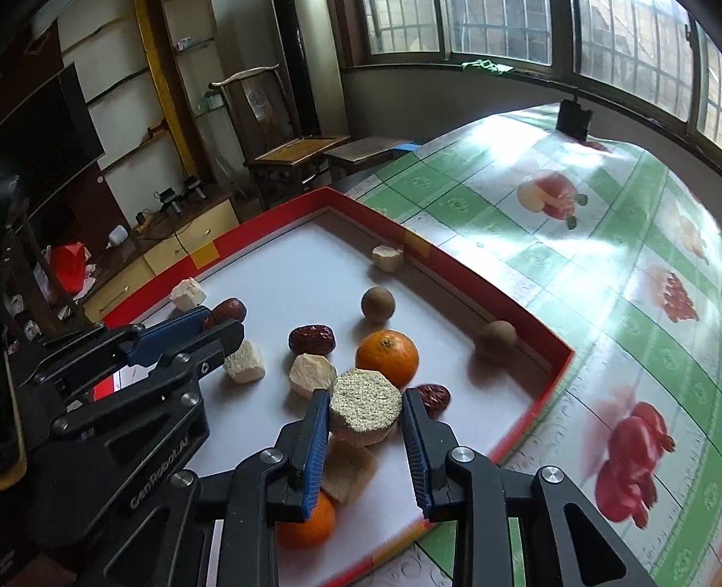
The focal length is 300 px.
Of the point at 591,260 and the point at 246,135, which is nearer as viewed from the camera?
the point at 591,260

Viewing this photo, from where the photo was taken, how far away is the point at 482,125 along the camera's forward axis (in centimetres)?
35.0

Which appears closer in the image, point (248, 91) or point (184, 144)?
point (248, 91)

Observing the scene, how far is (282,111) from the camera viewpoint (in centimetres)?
146.6

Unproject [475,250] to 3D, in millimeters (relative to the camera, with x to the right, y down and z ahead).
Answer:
(99, -38, 248)

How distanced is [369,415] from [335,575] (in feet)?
0.278

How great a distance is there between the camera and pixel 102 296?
1148 mm

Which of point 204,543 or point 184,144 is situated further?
point 184,144

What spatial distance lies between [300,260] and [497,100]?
1.361 m

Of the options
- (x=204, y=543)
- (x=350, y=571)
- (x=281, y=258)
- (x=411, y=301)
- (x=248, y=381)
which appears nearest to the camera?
(x=204, y=543)

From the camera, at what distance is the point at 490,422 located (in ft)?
0.460

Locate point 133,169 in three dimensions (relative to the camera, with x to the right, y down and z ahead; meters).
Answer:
(-1.341, -0.783, 1.298)

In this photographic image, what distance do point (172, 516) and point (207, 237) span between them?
1.723 meters

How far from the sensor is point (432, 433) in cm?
8.4

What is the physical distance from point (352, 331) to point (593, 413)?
0.550 ft

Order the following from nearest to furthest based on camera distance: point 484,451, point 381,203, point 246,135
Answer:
point 484,451 → point 381,203 → point 246,135

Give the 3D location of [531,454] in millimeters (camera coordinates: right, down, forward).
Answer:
(93, 84, 126)

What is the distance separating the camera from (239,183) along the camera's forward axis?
1.666 meters

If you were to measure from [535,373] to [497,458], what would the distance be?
2.69 inches

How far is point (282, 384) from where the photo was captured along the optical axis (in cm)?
17.0

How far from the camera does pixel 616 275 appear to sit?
0.205m

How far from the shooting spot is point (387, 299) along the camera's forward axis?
0.183 m

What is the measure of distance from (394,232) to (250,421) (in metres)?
0.172
